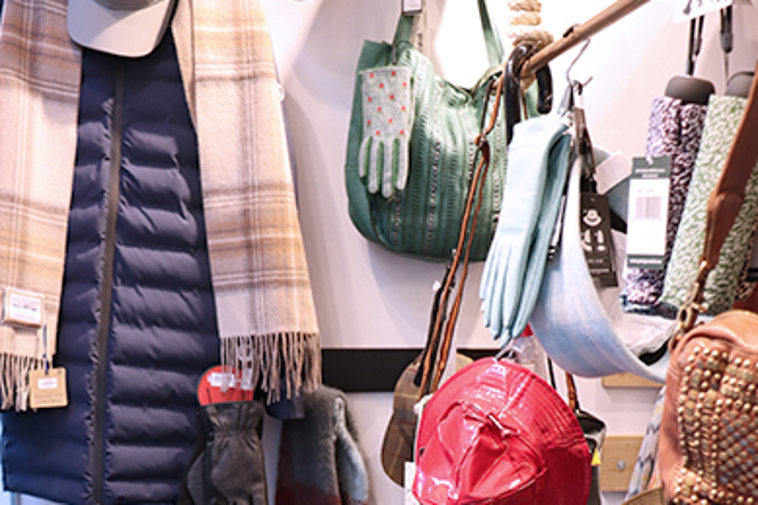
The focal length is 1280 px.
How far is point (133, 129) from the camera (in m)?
2.05
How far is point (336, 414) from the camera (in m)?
2.13
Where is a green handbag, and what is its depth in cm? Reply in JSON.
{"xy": [423, 147], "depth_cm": 211.3}
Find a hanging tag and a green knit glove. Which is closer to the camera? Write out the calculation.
Hanging tag: at (647, 213), depth ≈ 146.0 cm
Green knit glove: at (386, 127), depth ≈ 210.1 cm
Depths: 146.0 < 210.1
Closer to the camera: hanging tag
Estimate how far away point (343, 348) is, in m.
2.22
